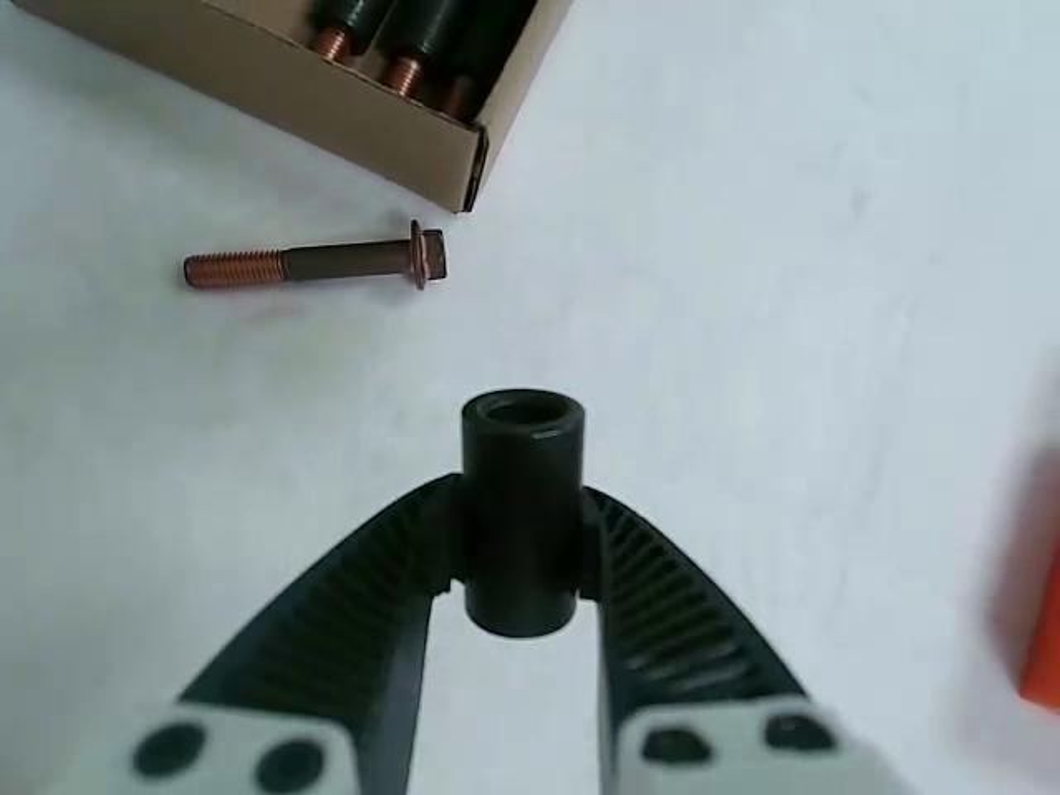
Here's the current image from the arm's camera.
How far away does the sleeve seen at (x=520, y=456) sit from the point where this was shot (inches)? 4.7 inches
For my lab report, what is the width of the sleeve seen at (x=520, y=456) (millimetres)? 23 millimetres
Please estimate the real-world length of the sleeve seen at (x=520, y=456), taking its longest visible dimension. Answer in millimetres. 44 millimetres
